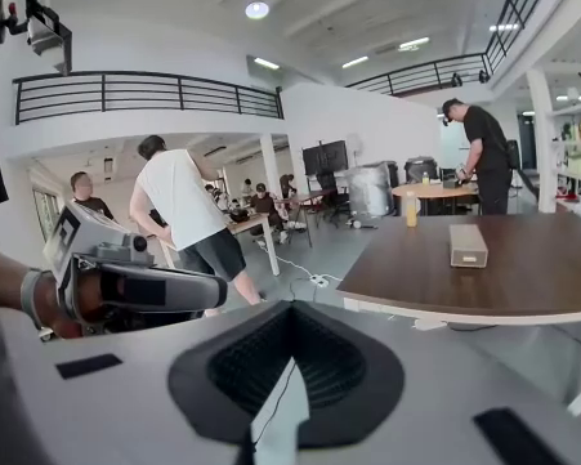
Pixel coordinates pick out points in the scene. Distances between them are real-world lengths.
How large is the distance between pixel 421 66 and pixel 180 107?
6.253m

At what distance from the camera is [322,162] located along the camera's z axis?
4.480m

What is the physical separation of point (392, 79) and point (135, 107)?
6.482 meters

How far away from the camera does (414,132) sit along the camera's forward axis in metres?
3.250

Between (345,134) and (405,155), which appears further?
(345,134)

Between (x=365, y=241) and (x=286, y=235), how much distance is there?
53.70 inches

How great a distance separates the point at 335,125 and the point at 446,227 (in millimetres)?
4301

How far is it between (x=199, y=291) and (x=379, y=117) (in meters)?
4.712

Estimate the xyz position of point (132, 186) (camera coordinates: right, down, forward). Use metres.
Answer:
(-5.742, -1.532, 5.750)

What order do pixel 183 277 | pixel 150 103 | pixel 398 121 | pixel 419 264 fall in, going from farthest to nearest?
1. pixel 398 121
2. pixel 150 103
3. pixel 419 264
4. pixel 183 277

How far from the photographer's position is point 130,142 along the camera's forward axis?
2993 mm

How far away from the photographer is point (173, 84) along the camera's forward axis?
2.905 metres

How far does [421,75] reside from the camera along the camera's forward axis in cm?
383.1

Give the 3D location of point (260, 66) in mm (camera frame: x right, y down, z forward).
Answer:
(-1115, -6070, 5601)

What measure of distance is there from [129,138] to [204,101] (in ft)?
5.982

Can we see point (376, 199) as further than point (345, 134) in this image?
No

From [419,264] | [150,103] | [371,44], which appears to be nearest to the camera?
[419,264]

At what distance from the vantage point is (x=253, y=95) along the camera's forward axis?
4.419m

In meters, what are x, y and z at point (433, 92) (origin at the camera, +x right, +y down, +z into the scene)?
(3.728, -3.510, 3.541)

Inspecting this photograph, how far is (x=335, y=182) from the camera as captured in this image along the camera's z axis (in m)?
4.305

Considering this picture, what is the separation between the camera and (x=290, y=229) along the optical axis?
380.0cm

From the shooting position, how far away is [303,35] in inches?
187.57

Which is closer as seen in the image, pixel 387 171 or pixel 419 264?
pixel 419 264
